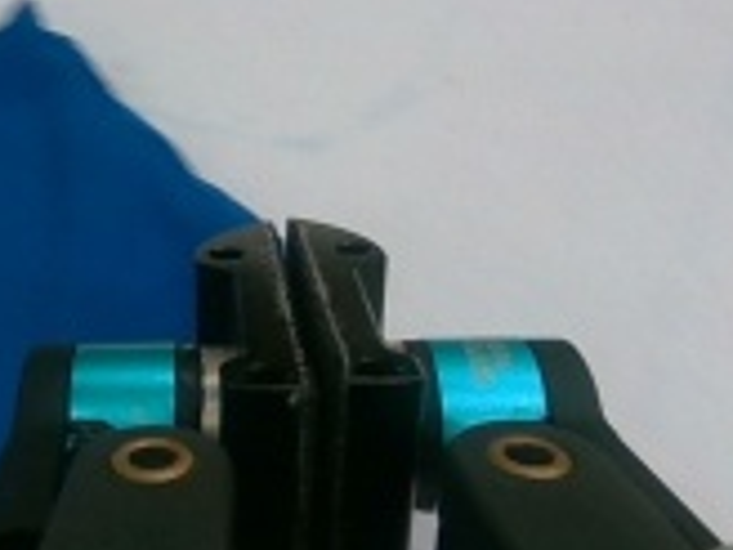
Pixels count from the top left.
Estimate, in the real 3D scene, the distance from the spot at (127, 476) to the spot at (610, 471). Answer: Around 35 millimetres
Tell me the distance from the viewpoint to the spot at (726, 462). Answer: Around 196 millimetres
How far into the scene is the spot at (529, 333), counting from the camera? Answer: Around 212 millimetres
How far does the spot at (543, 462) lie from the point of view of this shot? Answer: Around 78 millimetres
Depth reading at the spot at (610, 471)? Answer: Around 75 millimetres
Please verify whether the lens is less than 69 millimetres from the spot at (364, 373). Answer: No
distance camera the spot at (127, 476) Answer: Around 70 millimetres
